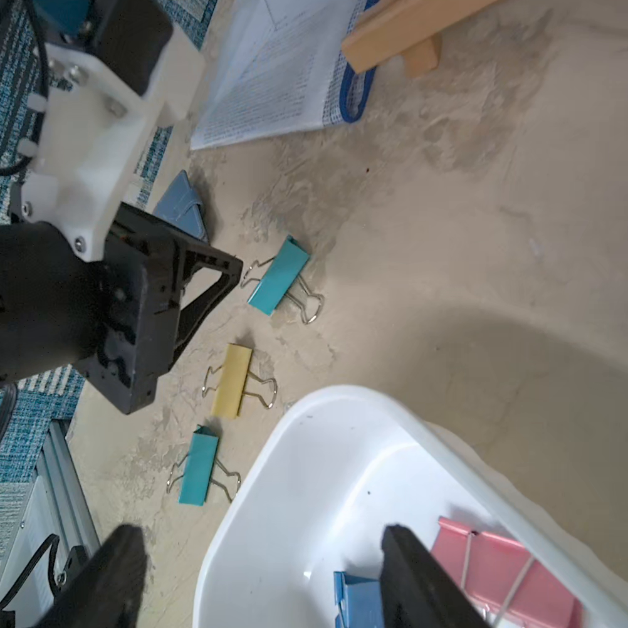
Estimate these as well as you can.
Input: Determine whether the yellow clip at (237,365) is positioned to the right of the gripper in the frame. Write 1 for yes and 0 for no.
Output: 0
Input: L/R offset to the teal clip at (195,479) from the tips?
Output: left: 5.1 cm
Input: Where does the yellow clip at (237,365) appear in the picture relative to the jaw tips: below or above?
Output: above
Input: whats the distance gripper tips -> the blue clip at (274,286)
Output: 21.7 cm
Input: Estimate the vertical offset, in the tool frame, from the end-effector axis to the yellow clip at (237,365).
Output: down: 8.6 cm
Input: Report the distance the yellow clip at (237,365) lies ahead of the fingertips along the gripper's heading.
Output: 20.4 cm
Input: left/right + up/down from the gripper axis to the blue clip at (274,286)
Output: right: 0.8 cm; down: 3.1 cm
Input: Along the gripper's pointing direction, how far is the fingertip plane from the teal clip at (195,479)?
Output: 17.2 cm
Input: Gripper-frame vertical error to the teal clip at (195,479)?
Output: down: 16.2 cm
